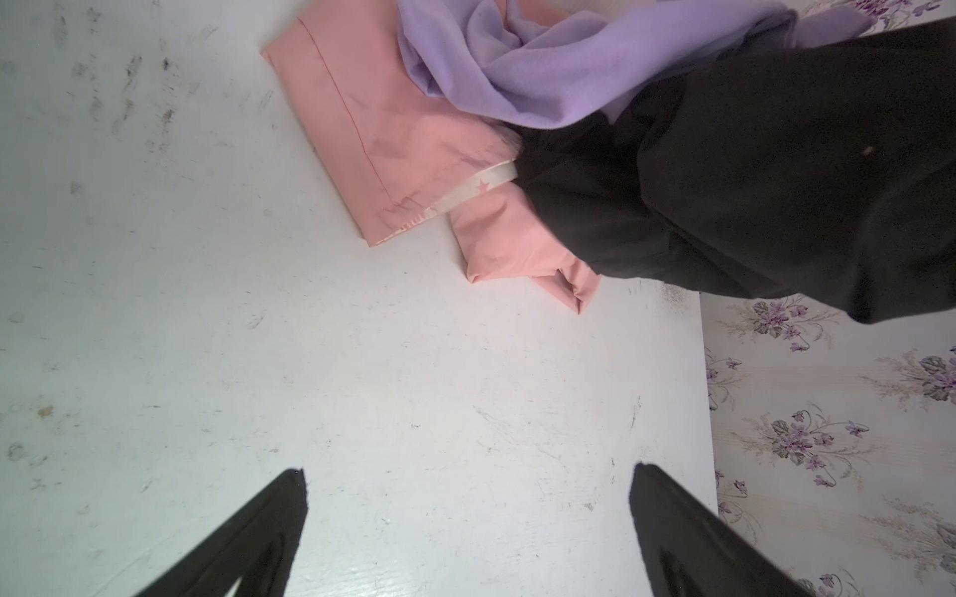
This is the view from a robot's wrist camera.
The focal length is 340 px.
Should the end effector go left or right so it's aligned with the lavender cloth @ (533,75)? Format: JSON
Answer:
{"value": "right"}
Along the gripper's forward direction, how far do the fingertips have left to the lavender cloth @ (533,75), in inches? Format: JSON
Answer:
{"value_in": 6.3}
